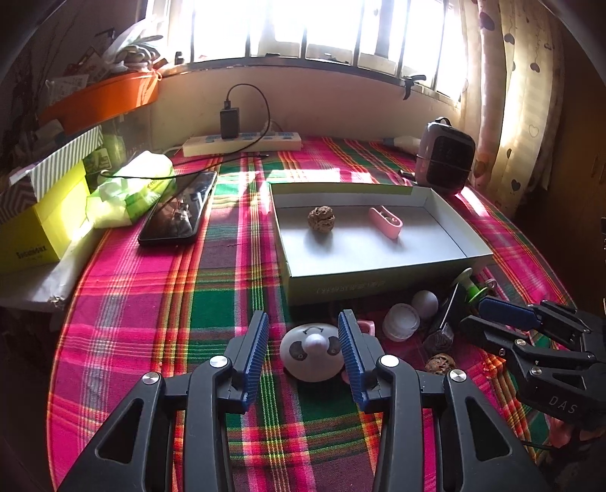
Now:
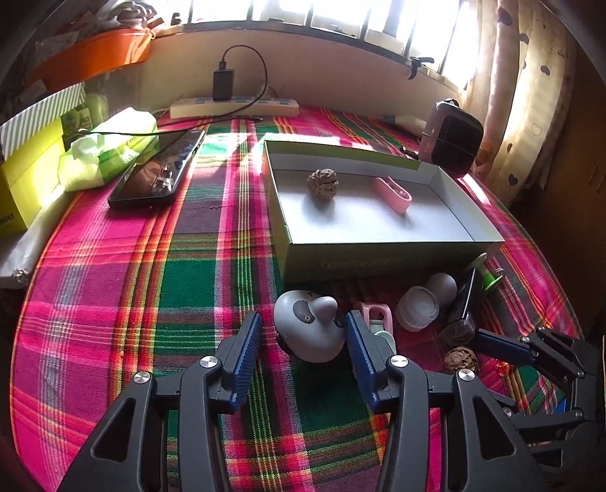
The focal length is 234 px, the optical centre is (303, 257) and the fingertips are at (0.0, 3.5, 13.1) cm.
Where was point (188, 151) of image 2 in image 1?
[204, 194]
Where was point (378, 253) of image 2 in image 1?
[369, 278]
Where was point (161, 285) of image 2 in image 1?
[191, 310]
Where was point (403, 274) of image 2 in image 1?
[393, 293]
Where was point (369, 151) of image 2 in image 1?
[363, 184]
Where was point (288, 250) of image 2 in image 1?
[289, 282]
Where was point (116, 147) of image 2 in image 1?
[139, 191]
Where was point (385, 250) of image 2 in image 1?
[375, 275]
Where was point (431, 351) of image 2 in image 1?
[415, 357]
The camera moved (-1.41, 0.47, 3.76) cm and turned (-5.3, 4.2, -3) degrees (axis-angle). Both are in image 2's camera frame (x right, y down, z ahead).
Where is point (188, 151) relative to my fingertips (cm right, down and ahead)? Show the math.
In image 1: (204, 194)
Lens distortion: too large to triangulate
Estimated depth ≈ 22.6 cm
Right of the camera ≈ -13.2 cm
Down from the camera ≈ -12.1 cm
Offset = (right, down, depth) - fingertips = (-13.2, -12.1, 22.6) - (0.0, 3.5, 13.1) = (-13.2, -15.6, 9.5) cm
Between the fingers? no
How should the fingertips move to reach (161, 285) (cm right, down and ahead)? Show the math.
In image 1: (191, 310)
Lens distortion: too large to triangulate
Estimated depth ≈ 13.1 cm
Right of the camera ≈ -9.2 cm
Down from the camera ≈ 1.8 cm
Offset = (right, down, depth) - fingertips = (-9.2, 1.8, 13.1) - (0.0, 3.5, 13.1) = (-9.2, -1.7, 0.0) cm
Between the fingers? no
